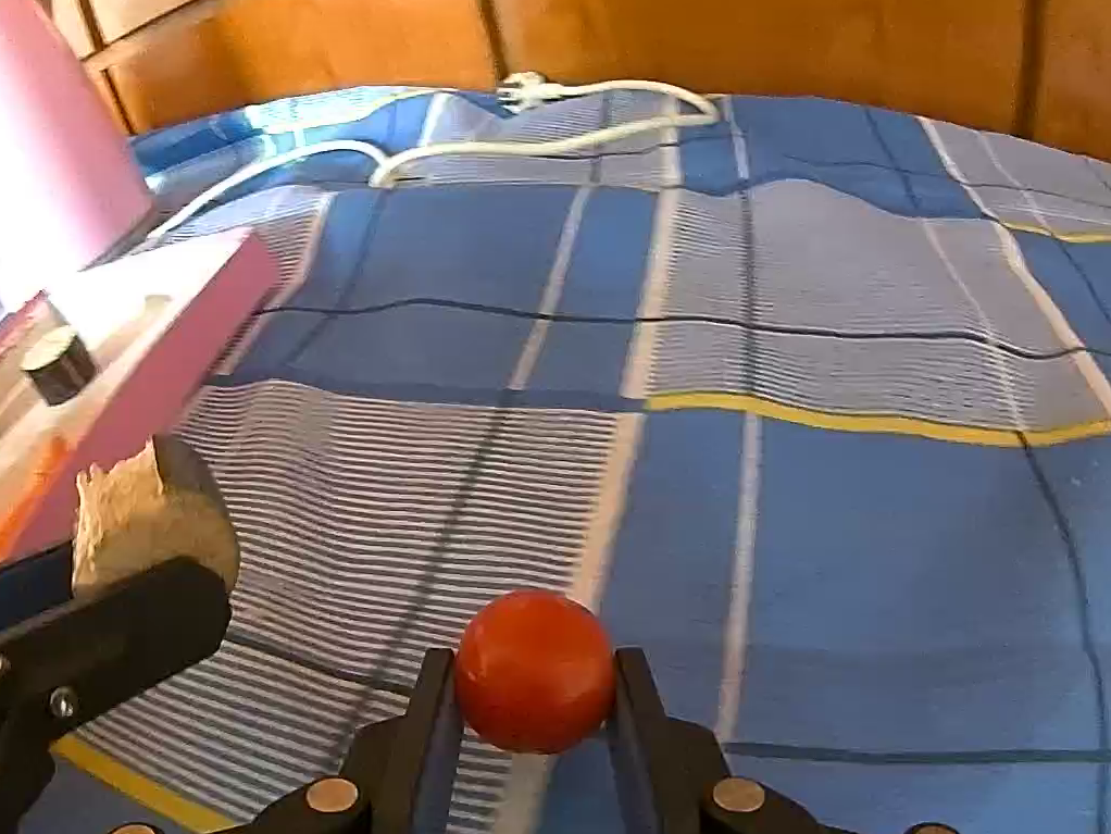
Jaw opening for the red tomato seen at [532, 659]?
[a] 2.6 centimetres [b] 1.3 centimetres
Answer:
[a]
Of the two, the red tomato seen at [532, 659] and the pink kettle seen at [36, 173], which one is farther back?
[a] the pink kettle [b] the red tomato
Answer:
[a]
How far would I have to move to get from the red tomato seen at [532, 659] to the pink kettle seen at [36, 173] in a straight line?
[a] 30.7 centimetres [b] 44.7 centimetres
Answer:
[b]
